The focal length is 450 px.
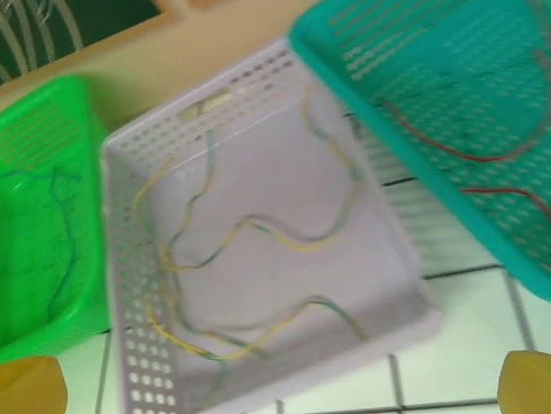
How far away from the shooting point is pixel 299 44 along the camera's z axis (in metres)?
0.426

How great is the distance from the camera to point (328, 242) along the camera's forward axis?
0.425 metres

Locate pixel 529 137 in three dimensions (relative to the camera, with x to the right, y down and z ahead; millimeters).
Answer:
(225, -61, 394)

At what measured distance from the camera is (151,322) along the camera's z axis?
16.07 inches

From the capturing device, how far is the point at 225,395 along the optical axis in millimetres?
393

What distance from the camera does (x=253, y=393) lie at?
0.303 m

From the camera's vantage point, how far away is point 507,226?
1.199 feet

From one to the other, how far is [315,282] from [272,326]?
0.056 m

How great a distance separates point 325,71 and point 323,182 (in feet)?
0.371

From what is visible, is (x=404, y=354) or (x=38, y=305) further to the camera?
(x=38, y=305)

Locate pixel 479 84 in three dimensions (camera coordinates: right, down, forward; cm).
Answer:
(20.2, -12.1, 44.0)

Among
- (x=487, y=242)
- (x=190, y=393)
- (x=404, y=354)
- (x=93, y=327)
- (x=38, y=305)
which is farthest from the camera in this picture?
(x=38, y=305)

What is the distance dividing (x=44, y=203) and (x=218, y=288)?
0.341m

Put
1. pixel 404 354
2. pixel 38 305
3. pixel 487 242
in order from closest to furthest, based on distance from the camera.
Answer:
pixel 487 242 < pixel 404 354 < pixel 38 305

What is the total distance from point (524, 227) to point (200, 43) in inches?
16.90

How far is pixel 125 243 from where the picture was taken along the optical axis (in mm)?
448

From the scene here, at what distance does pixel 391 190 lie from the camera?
425 mm

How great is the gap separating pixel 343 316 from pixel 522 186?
188 mm

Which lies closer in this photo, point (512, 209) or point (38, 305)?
point (512, 209)

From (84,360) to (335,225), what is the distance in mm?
309

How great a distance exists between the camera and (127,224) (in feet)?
1.544

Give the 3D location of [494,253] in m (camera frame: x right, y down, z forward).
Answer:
(0.131, 0.028, 0.265)

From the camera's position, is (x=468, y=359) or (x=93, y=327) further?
(x=93, y=327)
